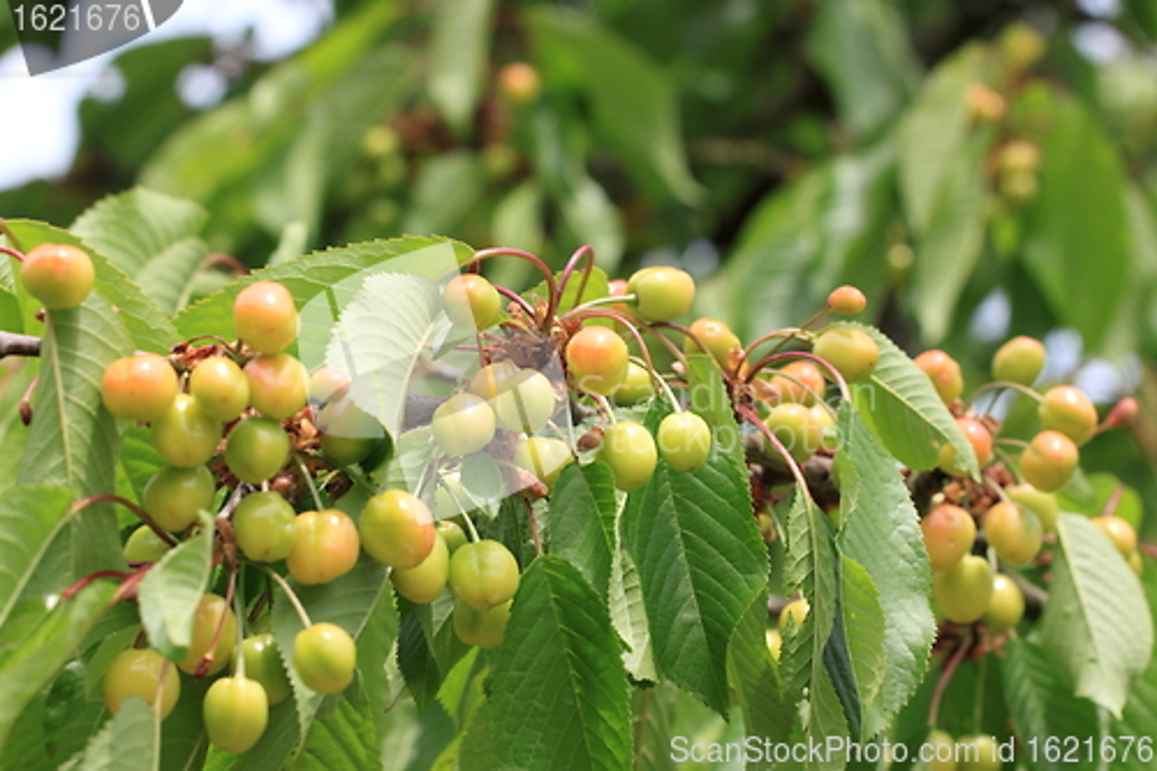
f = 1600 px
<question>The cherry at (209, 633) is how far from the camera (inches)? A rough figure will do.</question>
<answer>I'd estimate 14in.</answer>
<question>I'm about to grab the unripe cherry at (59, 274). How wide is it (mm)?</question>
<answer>Something like 16mm.</answer>
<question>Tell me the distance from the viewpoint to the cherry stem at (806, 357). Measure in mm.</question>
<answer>It's 443mm away.</answer>
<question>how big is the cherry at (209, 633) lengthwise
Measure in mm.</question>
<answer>Somewhere around 18mm.</answer>
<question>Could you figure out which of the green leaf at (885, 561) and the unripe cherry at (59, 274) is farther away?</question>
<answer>The green leaf is farther.</answer>
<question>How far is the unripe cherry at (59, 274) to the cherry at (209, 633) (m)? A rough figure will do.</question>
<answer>About 0.09m, straight-line.</answer>
